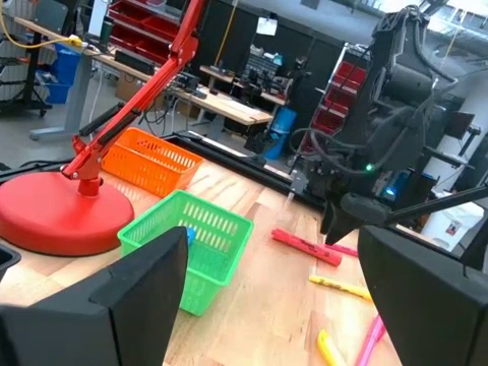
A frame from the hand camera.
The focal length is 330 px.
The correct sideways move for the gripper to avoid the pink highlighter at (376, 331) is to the left.
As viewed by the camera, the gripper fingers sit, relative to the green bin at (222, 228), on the right.
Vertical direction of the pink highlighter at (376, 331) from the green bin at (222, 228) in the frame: down
